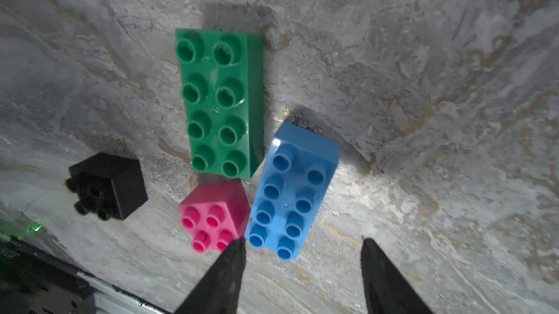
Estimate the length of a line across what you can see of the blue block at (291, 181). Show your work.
Actual span ≈ 6.5 cm
Edge pixels: (265, 247), (312, 133)
Apparent span = √((312 − 265)² + (247 − 133)²) = 123 px
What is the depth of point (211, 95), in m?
0.097
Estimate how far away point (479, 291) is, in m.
0.129
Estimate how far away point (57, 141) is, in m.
0.148
